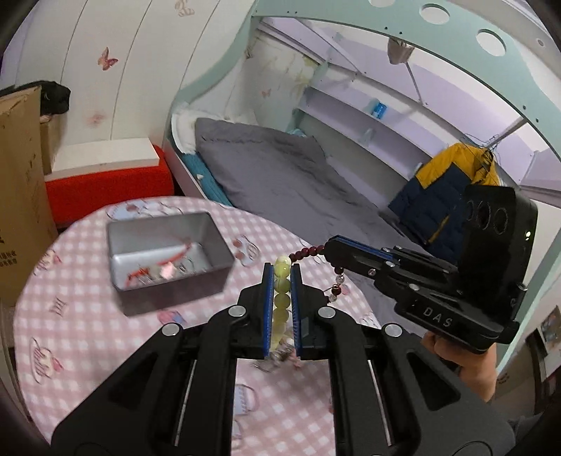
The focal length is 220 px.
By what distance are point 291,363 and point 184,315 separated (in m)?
0.146

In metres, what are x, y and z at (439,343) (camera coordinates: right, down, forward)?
(0.127, 0.103, 0.117)

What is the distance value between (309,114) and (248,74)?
770 millimetres

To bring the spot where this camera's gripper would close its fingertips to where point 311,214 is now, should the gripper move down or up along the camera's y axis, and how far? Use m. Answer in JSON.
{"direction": "up", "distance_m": 0.042}

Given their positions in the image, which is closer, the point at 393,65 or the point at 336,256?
the point at 336,256

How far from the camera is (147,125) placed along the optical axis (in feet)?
3.561

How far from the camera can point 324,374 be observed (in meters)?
0.227

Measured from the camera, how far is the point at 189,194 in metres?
1.039

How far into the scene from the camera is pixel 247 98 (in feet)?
4.786

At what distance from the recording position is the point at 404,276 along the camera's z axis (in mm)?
116

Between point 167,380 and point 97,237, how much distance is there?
302 mm

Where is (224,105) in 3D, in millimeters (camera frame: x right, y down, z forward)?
(-412, -799, 1384)

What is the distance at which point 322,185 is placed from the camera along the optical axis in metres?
1.260

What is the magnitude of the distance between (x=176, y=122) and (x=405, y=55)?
4.171 ft

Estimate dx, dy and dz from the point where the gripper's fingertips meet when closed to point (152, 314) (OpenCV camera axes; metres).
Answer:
(-0.152, 0.080, 0.072)

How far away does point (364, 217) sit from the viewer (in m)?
1.141

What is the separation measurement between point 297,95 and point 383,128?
830 mm

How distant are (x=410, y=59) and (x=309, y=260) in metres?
1.787

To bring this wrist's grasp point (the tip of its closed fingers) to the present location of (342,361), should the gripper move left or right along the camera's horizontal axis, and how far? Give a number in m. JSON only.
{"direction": "right", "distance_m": 0.019}

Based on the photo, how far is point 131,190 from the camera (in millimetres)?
938

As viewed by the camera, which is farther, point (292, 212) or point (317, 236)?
point (292, 212)

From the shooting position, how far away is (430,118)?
1.195 metres

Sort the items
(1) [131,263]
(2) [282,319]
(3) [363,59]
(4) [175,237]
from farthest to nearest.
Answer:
(3) [363,59], (4) [175,237], (1) [131,263], (2) [282,319]

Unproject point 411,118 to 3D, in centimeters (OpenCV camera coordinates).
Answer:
(96.4, -72.9, 129.0)

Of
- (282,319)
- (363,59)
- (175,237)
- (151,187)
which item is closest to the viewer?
(282,319)

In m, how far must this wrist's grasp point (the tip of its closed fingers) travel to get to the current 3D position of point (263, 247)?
0.253

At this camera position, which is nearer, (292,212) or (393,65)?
(292,212)
